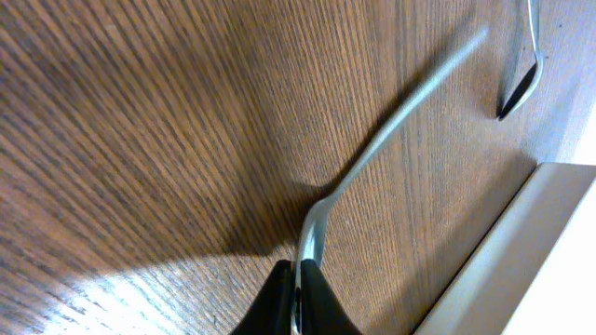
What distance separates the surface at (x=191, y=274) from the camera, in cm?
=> It's about 8.4 centimeters away.
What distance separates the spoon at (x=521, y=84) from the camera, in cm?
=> It's about 17.0 centimeters away.
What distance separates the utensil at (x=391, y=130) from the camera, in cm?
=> It's about 12.1 centimeters away.
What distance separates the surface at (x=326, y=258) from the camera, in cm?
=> It's about 12.3 centimeters away.
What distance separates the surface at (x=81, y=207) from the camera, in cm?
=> It's about 6.1 centimeters away.
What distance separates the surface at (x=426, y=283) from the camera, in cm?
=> It's about 21.2 centimeters away.
